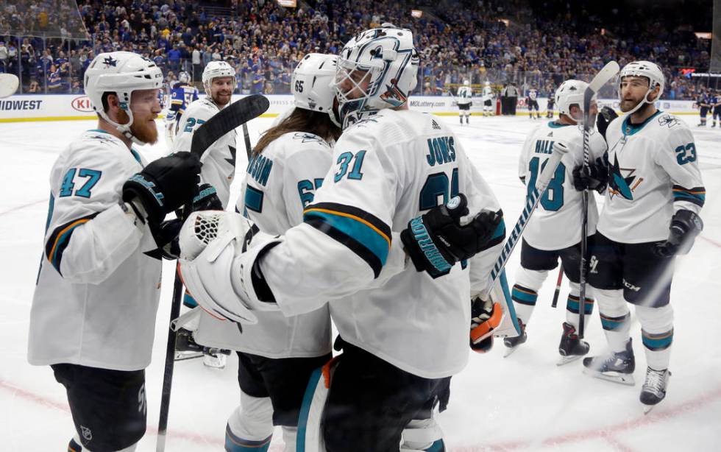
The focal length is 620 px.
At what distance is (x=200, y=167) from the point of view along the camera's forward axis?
5.38 feet

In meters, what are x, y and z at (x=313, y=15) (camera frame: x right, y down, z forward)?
(-1.78, -8.01, 23.69)

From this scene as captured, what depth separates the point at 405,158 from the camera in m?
1.32

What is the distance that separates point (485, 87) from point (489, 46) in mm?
8623

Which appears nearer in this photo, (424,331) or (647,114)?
(424,331)

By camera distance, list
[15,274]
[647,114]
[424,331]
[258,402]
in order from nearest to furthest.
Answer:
[424,331], [258,402], [647,114], [15,274]

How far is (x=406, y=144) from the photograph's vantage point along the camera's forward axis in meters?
1.33

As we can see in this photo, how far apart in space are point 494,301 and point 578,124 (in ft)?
6.75

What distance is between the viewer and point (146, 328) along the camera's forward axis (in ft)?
6.01

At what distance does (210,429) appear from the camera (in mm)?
2711

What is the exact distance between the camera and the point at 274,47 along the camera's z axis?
2014 centimetres

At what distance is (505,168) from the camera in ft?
31.1

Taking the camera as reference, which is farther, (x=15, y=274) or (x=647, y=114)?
(x=15, y=274)

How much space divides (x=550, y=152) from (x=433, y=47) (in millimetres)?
22648

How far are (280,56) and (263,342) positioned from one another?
17.6m

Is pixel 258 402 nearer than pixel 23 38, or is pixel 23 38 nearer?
pixel 258 402

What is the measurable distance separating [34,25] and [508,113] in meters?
13.9

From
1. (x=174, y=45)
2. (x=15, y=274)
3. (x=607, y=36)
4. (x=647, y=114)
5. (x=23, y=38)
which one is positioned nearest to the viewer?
(x=647, y=114)

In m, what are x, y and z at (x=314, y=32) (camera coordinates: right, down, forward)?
(-1.64, -6.88, 22.20)

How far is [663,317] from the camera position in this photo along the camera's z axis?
3.07 metres

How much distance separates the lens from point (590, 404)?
3.05 meters

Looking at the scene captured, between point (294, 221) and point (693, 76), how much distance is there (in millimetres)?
26347

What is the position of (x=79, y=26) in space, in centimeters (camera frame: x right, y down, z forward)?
(-659, -466, 1460)
